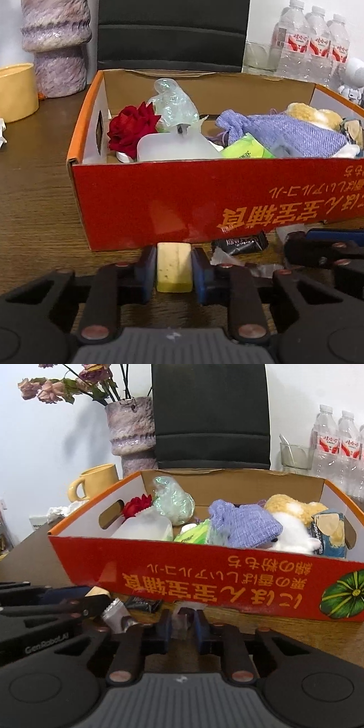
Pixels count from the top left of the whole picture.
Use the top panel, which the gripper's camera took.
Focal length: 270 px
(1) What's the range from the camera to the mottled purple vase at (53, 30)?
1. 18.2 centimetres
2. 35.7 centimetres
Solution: 2
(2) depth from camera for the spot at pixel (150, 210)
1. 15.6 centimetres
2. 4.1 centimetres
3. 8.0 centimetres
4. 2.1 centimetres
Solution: 1
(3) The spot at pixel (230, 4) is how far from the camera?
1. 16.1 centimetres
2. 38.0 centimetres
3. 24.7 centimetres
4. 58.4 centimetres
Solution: 2
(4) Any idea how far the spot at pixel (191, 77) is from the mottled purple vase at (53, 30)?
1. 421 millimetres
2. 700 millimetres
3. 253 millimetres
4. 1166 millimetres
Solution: 3
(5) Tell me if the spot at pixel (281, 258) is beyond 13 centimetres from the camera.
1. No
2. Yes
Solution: 2
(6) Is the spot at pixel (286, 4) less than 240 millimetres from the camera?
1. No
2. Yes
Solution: 1
